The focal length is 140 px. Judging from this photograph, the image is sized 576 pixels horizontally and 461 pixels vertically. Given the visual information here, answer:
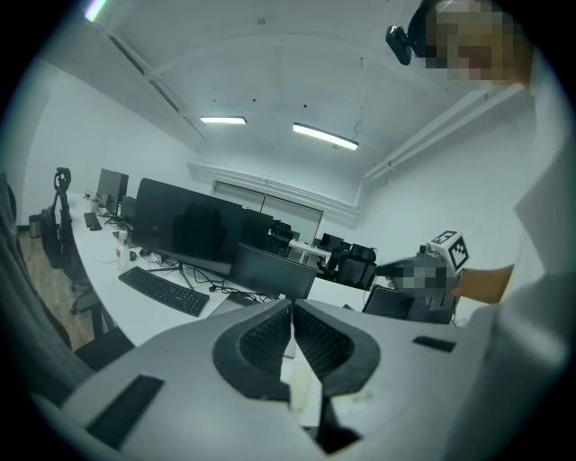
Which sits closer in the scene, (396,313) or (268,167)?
(396,313)

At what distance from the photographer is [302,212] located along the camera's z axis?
3.853m

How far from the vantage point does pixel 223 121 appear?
7.308ft

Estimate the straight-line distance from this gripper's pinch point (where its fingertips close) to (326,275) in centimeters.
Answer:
309.8

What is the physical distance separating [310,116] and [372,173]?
180.1 cm

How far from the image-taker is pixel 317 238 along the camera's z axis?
375.6 centimetres

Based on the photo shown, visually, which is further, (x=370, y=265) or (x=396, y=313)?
(x=370, y=265)

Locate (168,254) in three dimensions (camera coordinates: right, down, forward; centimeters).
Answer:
(-62.5, 12.8, 56.5)

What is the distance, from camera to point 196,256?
60.0 cm

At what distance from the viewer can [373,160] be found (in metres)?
2.818

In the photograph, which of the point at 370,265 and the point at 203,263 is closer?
the point at 203,263

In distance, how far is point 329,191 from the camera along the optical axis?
3377 millimetres

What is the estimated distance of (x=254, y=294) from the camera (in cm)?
72.0

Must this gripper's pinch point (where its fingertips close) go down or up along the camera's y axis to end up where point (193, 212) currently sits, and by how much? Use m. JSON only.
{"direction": "up", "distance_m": 0.140}

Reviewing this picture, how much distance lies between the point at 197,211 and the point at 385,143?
11.053 feet

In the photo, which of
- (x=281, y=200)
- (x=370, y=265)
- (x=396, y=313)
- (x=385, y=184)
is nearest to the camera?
(x=396, y=313)

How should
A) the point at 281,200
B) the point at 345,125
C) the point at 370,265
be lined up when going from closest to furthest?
the point at 370,265, the point at 345,125, the point at 281,200

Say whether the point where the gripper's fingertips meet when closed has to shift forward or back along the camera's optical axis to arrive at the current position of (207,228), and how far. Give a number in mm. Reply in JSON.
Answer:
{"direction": "forward", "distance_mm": 489}

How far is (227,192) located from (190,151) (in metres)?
1.842

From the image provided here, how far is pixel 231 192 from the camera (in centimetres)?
400.3

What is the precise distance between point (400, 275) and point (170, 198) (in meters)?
0.942

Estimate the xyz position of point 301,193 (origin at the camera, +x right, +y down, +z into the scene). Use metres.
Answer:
(0.295, -0.906, 3.270)

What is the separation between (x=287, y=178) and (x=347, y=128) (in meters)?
1.873

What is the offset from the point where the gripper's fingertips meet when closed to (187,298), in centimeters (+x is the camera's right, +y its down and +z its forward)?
(-45.3, 24.8, 36.7)

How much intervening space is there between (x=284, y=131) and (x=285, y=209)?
208.8 centimetres

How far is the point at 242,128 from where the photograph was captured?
10.340 feet

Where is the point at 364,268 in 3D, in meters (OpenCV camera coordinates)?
(0.890, 0.464, 1.461)
